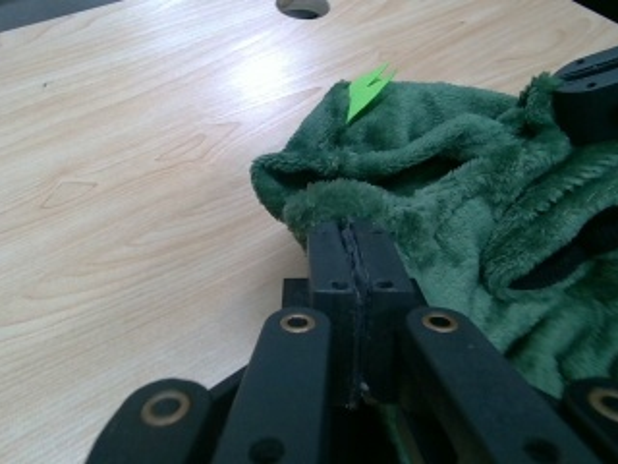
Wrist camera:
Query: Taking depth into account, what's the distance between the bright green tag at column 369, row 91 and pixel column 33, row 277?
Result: 0.186 meters
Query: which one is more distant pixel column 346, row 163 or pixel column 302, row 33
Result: Pixel column 302, row 33
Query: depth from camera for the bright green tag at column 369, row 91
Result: 0.177 meters
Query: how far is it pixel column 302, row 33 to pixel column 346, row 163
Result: 0.238 meters
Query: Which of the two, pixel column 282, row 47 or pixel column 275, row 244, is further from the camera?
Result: Pixel column 282, row 47
